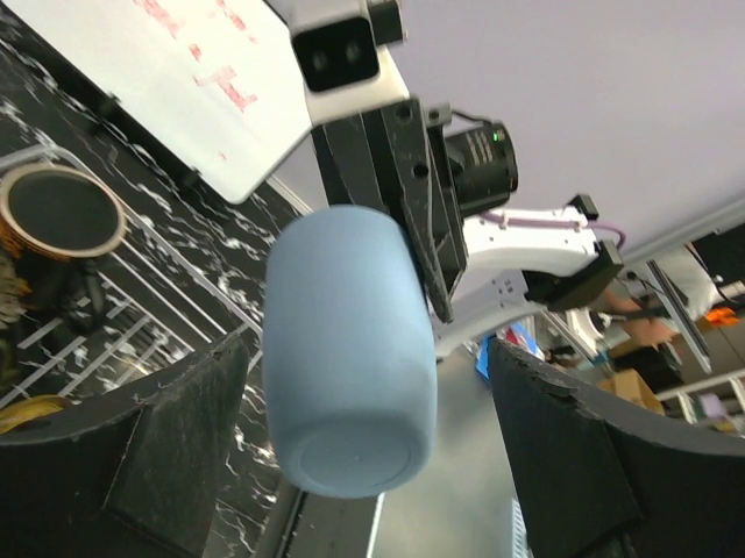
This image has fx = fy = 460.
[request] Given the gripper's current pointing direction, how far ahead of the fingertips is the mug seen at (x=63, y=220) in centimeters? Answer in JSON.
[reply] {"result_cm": 23.0}
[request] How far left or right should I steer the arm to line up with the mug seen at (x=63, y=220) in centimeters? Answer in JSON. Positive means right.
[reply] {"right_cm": -28.8}
